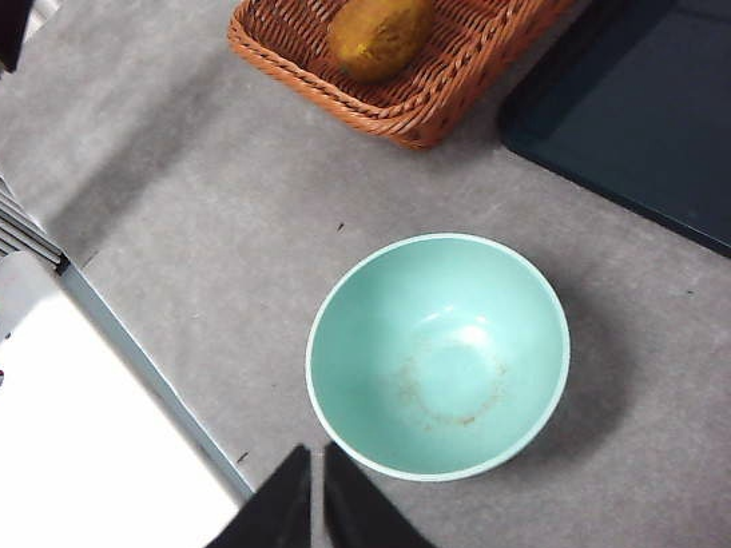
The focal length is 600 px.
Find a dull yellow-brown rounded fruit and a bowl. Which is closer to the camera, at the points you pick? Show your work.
Dull yellow-brown rounded fruit: pixel (376, 36), depth ≈ 38.2 cm
Bowl: pixel (439, 348), depth ≈ 32.8 cm
Depths: 32.8 < 38.2
Answer: bowl
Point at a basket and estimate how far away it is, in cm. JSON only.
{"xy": [412, 110], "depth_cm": 32.6}
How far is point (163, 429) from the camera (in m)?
0.382
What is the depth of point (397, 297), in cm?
32.2
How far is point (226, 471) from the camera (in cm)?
35.5
